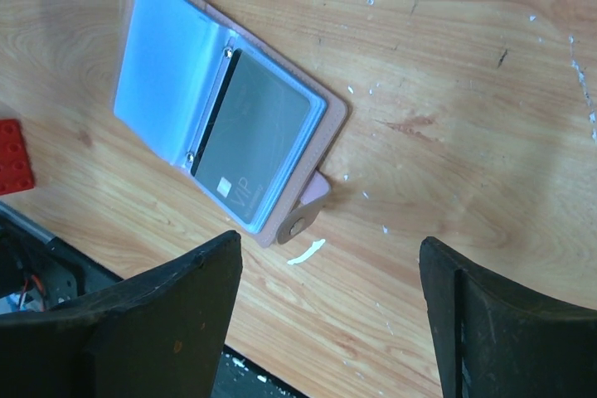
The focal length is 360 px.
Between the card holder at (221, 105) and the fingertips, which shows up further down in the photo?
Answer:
the fingertips
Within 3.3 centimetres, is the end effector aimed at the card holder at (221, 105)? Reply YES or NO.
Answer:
NO
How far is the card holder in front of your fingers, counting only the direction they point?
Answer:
~8.6 centimetres
